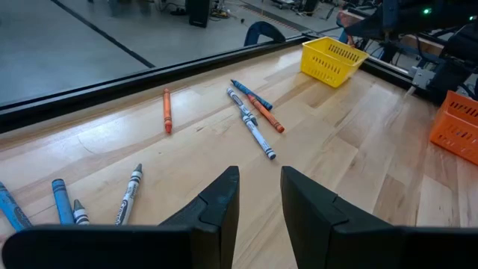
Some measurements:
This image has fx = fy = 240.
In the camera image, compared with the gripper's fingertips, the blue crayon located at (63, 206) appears lower.
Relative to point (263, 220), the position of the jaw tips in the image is higher.
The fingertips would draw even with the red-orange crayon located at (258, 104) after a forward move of 26 cm.
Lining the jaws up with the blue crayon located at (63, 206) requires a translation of 15 cm left and 6 cm down.
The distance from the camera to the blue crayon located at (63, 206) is 18 cm.
